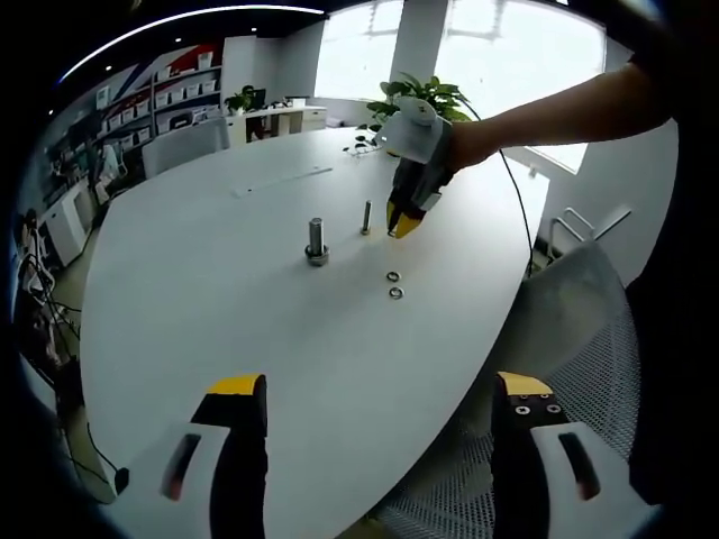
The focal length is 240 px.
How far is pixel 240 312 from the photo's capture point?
0.258 meters

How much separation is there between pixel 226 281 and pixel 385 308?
0.738 feet

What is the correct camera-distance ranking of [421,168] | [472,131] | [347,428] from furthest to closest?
1. [421,168]
2. [472,131]
3. [347,428]

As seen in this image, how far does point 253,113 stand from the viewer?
7.310 feet

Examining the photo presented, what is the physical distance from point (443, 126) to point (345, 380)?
0.976ft

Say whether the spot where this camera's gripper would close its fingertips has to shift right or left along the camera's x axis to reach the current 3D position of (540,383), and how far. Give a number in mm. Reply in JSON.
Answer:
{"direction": "right", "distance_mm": 77}

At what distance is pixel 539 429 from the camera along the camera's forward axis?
0.179 ft

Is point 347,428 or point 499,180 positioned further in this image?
point 499,180

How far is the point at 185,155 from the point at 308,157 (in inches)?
24.92

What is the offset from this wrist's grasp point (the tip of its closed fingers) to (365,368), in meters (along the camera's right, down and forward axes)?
(-0.010, 0.038, 0.116)

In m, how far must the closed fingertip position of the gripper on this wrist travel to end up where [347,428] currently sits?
0.108

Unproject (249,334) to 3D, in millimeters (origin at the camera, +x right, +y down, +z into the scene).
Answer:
(-139, 67, 239)

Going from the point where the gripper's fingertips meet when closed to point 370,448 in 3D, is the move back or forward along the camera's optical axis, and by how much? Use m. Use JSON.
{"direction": "forward", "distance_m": 0.055}

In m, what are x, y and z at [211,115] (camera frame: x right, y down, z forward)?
(-3.249, -3.240, 3.153)

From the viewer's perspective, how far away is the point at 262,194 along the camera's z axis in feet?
1.597

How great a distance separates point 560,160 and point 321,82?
4.014 metres

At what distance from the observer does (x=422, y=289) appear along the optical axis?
12.85 inches

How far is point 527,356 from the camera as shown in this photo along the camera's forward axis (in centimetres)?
25.3

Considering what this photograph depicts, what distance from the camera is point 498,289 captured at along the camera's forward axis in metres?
0.345

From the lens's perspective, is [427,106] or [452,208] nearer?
[427,106]

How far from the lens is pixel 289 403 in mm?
192

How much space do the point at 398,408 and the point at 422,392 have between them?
0.032m

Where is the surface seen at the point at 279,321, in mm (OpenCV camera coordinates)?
(-108, 54, 258)

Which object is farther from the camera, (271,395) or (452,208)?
(452,208)

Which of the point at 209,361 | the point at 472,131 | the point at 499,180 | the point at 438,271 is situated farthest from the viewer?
the point at 499,180

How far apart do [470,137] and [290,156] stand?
0.681 meters

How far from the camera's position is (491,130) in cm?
23.2
